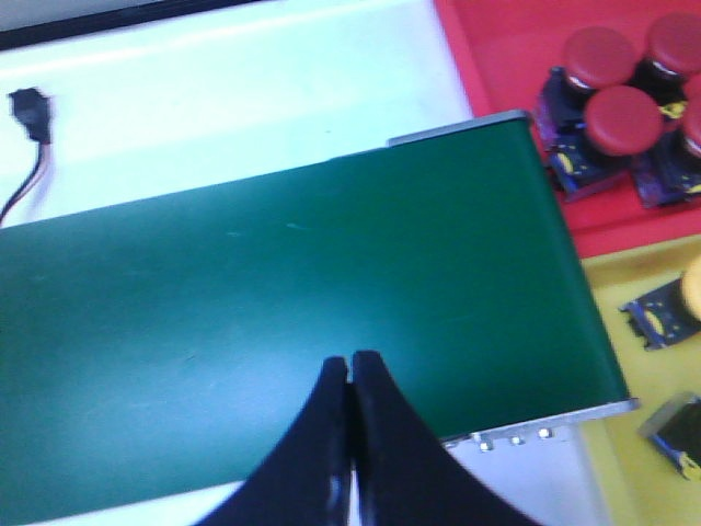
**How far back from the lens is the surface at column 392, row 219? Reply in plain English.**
Estimated at 27.5 centimeters.

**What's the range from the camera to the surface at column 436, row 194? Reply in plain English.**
It's about 27.7 centimeters away.

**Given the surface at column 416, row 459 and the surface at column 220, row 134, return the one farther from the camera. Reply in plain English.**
The surface at column 220, row 134 is more distant.

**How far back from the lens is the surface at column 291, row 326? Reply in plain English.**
Maybe 26.2 centimeters.

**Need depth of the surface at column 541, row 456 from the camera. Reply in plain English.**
It's about 30.4 centimeters away.

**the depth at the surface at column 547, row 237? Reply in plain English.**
About 26.8 centimeters.

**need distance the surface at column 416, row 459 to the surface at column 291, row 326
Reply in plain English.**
Estimated: 19.2 centimeters.

